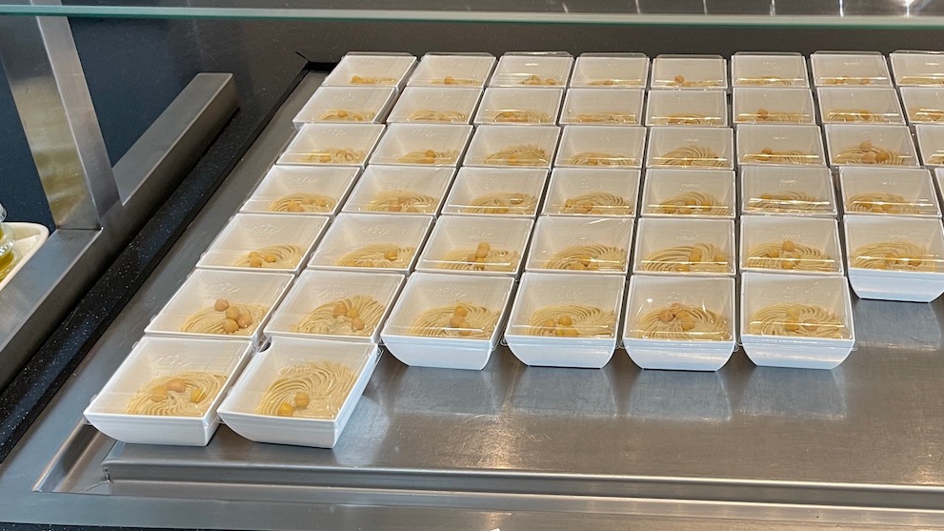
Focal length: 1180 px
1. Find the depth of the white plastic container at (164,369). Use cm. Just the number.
82.8
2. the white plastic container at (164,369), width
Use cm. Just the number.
8.2
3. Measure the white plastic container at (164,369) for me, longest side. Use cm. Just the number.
12.0
